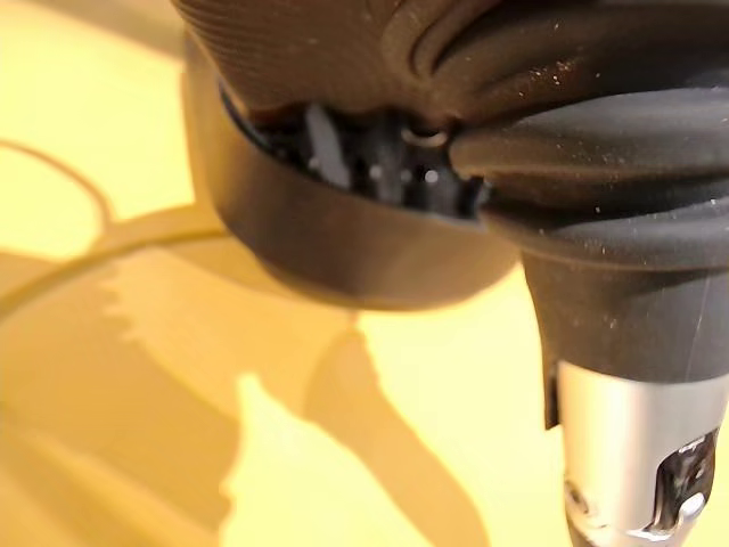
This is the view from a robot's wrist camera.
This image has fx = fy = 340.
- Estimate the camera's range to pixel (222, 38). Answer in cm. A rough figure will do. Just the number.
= 7
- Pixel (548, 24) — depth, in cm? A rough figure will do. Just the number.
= 5
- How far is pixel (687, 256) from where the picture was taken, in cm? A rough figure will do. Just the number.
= 4
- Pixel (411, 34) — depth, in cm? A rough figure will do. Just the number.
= 6
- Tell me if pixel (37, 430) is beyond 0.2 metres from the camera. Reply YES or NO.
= NO
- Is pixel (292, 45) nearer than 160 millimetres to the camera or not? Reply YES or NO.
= YES
